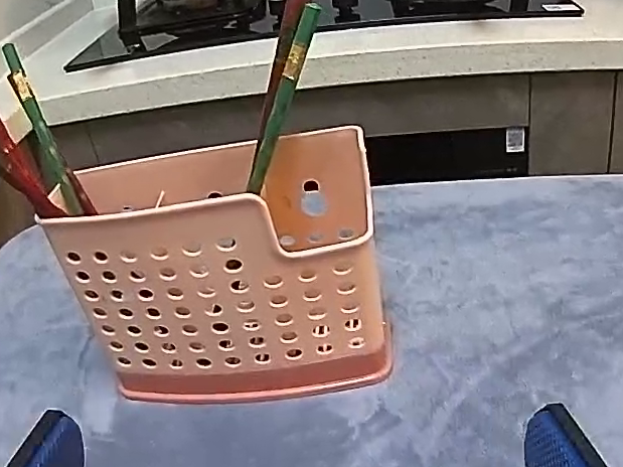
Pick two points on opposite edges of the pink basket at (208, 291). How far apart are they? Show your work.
Actual span ≈ 15.8 cm
Edge pixels: (198, 149), (235, 399)
Apparent span = √((235 - 198)² + (399 - 149)²) = 253 px
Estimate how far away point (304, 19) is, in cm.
28.6
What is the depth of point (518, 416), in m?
0.34
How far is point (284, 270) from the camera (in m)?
0.33
